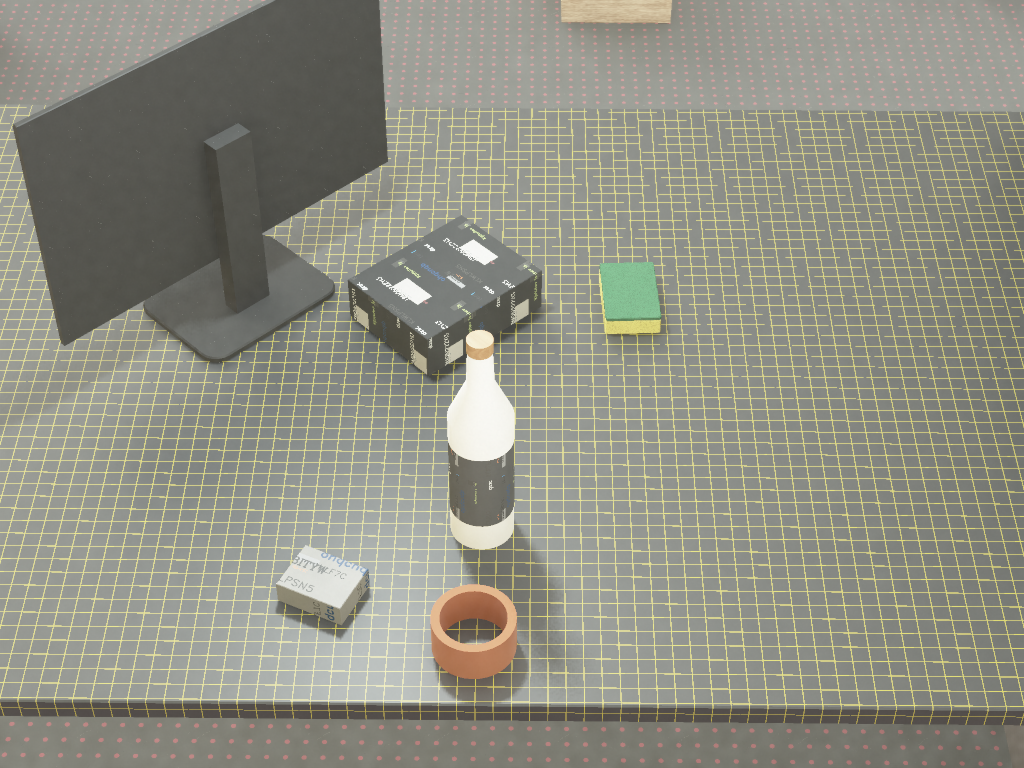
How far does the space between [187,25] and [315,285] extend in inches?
85.75

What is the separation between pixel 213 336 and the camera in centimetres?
247.5

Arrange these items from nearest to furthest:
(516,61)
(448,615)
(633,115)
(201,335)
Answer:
(448,615) → (201,335) → (633,115) → (516,61)

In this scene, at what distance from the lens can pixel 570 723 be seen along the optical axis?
3.058 meters

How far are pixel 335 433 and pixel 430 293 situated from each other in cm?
23.4

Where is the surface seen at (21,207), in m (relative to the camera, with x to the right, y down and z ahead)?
(-0.700, -0.252, 2.686)

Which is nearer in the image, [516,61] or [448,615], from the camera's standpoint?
[448,615]

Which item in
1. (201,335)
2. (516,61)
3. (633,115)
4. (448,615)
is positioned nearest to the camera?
(448,615)

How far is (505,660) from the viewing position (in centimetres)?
208.6

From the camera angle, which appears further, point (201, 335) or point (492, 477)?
point (201, 335)

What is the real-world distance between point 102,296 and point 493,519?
0.579 m

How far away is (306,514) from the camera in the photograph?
2260 mm

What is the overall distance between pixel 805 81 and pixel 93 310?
243.2cm

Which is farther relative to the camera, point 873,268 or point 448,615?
point 873,268

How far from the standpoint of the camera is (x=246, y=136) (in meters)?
2.347

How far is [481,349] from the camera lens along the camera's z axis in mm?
2030

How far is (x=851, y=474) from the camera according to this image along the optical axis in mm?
2310

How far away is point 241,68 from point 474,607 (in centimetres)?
72.9

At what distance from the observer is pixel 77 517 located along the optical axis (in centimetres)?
225.6

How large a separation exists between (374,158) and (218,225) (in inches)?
10.91

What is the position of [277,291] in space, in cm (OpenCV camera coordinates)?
(-31.7, -12.5, 254.0)

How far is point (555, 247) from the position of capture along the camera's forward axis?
262.4 cm

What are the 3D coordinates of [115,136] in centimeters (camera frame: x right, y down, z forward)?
(-46.9, -29.3, 222.5)
